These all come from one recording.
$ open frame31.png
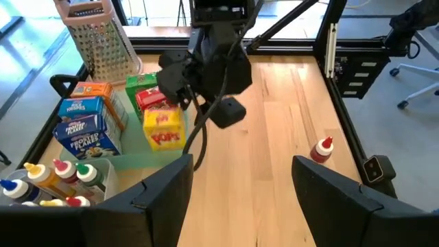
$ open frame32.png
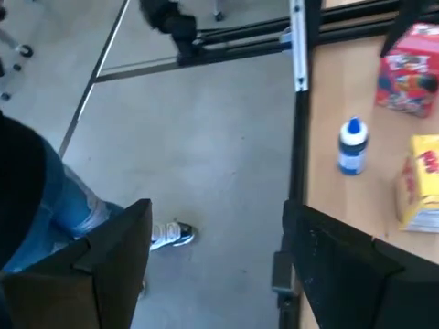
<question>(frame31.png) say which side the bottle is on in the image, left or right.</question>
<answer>left</answer>
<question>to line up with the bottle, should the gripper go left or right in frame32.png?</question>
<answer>right</answer>
